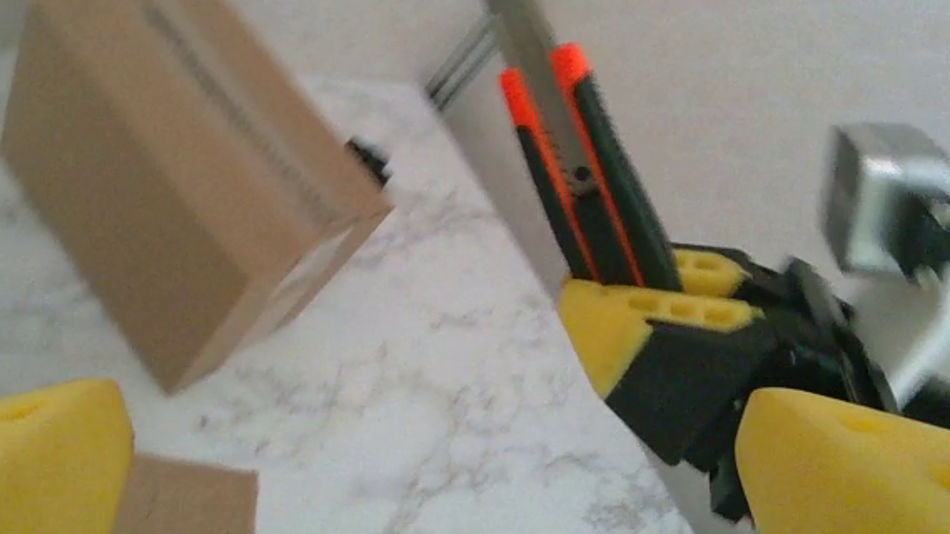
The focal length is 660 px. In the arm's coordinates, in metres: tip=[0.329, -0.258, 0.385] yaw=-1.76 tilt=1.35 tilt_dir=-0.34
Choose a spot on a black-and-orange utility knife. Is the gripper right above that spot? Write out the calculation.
Black-and-orange utility knife: at (565, 137)
Going straight down, the gripper lands: below the picture
Offset right in the picture: about 0.063 m
Offset up in the picture: about 0.129 m
Picture right, in the arm's axes = (cos(yaw), sin(yaw)) = (cos(-1.76), sin(-1.76)) = (-0.188, -0.982)
Picture up, in the arm's axes = (-sin(yaw), cos(yaw)) = (0.982, -0.188)
Move = offset right * picture right + offset up * picture up = 0.063 * (-0.188, -0.982) + 0.129 * (0.982, -0.188) = (0.115, -0.086) m
New position = tip + move = (0.329, -0.258) + (0.115, -0.086) = (0.444, -0.344) m
Length of the move = sqrt(0.115^2 + (-0.086)^2) = 0.144 m
Lined up (within 0.02 m)? 0.144 >= 0.02, so no
